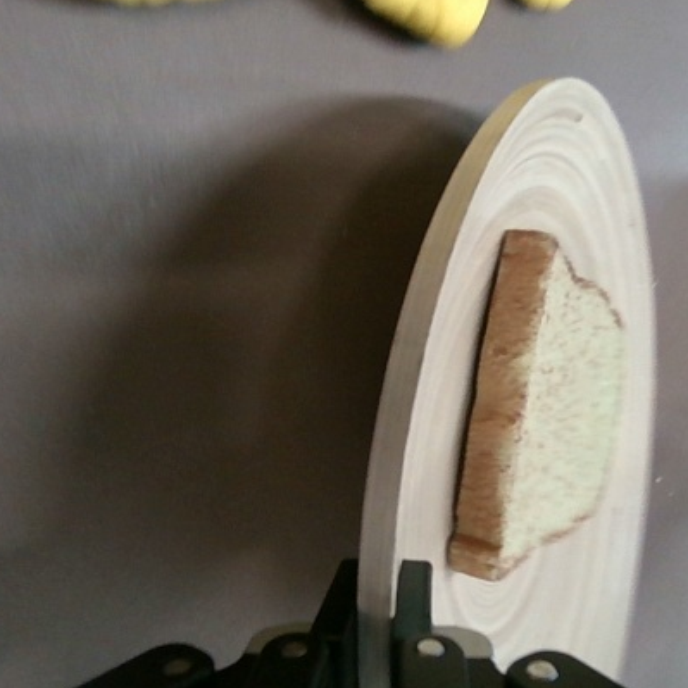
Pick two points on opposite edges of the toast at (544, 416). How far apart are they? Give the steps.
Physical span ~ 10.6 cm
Edge pixels: (519, 564), (570, 266)
Apparent span = sqrt((570 - 519)**2 + (564 - 266)**2) = 302 px
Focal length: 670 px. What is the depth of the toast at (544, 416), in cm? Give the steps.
Depth = focal length * physical span / apparent span = 670 * 10.6 / 302 = 23.5 cm
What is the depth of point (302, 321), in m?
0.22
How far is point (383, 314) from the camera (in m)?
0.25
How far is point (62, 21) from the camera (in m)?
0.15
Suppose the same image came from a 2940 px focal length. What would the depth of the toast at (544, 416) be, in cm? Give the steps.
Depth = focal length * physical span / apparent span = 2940 * 10.6 / 302 = 103.2 cm
